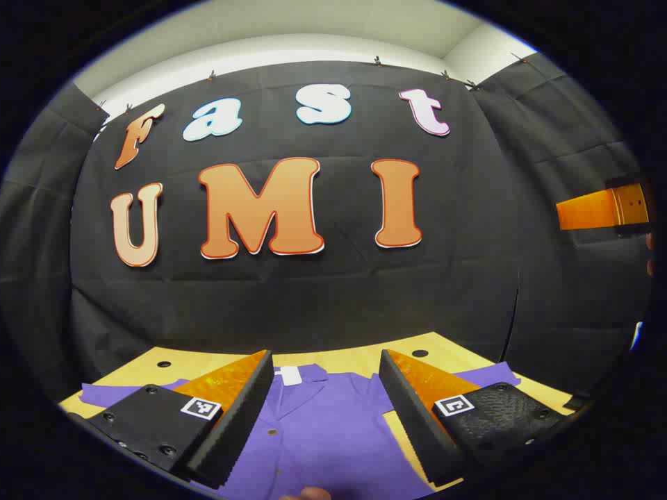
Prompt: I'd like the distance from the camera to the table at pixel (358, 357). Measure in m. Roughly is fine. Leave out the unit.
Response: 0.69

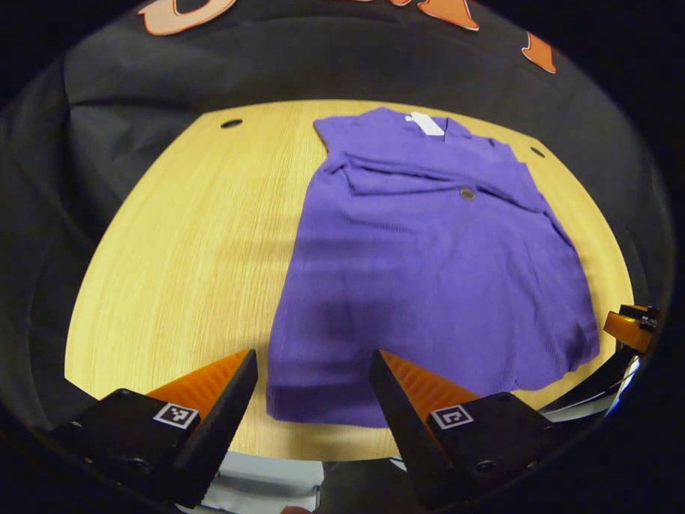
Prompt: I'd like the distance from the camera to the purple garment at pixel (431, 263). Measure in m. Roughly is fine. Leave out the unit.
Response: 0.23

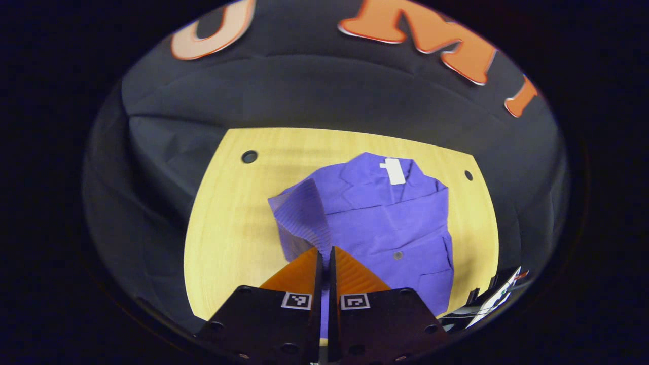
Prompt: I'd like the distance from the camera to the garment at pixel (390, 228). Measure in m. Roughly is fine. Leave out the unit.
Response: 0.38

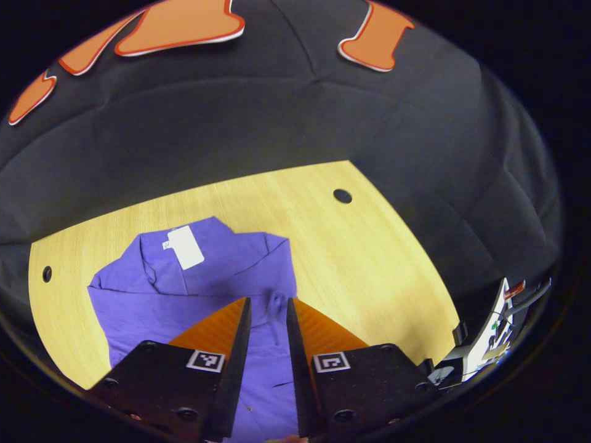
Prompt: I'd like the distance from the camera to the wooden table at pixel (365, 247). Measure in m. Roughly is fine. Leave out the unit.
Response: 0.44

